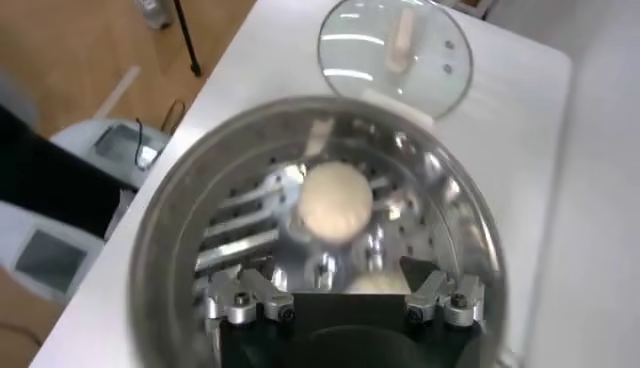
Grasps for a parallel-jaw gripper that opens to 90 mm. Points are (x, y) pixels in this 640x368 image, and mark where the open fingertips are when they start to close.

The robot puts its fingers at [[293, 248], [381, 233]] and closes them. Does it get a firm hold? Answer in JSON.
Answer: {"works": false, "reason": "slips"}

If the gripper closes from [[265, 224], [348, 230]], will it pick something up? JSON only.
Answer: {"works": false, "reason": "finger_hits_object"}

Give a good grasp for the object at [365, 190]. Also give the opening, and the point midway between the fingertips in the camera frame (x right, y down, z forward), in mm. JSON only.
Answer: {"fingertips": [[292, 189], [377, 217]], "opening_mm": 90, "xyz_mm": [11, 18, 332]}

